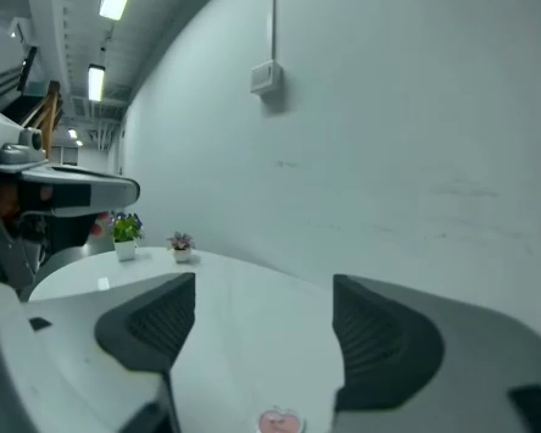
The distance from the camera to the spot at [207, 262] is 58.1 centimetres.
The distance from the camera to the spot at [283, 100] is 45.4 centimetres.
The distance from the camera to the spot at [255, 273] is 53.6 centimetres.
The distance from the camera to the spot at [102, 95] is 212.1 centimetres.
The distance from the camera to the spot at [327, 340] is 29.8 centimetres.
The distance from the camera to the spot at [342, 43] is 31.2 centimetres.
